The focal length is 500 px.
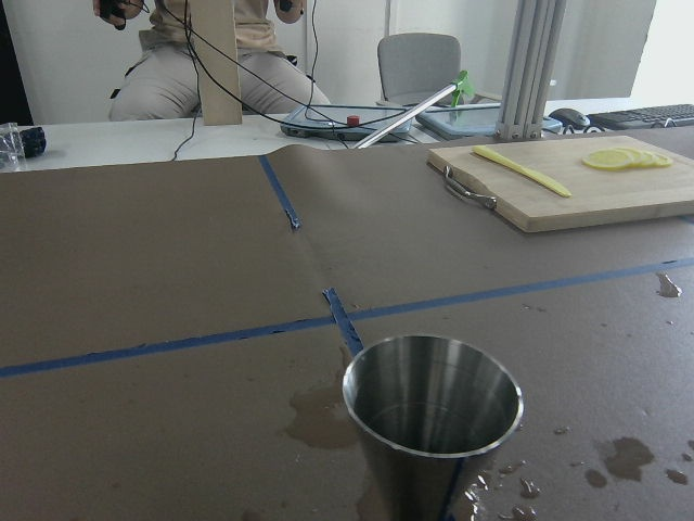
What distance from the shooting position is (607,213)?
0.506 metres

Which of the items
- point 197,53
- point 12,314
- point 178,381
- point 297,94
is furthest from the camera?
point 297,94

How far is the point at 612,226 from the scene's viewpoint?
509 millimetres

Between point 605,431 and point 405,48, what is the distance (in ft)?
7.105

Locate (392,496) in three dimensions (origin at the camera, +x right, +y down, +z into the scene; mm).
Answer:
(13, 67, 144)

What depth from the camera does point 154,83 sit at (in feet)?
4.500

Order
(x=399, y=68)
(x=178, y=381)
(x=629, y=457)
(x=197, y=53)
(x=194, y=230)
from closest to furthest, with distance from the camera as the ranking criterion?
(x=629, y=457), (x=178, y=381), (x=194, y=230), (x=197, y=53), (x=399, y=68)

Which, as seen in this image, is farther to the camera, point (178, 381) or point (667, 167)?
point (667, 167)

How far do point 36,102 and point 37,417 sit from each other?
241.7 cm

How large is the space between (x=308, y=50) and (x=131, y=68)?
1.242 meters

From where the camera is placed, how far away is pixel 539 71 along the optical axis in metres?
0.729

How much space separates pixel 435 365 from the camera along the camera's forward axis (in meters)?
0.156

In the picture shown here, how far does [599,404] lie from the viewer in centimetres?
29.2

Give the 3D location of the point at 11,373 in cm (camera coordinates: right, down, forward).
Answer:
(-20.4, 6.7, 30.5)

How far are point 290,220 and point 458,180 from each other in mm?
225

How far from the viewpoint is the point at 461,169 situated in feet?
1.983

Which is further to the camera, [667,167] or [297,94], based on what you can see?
[297,94]

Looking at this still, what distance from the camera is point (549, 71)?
2.406 feet

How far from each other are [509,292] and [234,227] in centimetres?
26.1

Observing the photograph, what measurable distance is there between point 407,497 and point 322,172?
1.748 ft

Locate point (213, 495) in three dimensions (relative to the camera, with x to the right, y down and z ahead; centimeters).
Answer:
(-6.3, 10.9, 23.6)

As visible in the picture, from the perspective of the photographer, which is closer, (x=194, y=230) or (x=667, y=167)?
(x=194, y=230)

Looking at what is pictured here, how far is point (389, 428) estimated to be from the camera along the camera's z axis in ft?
0.528
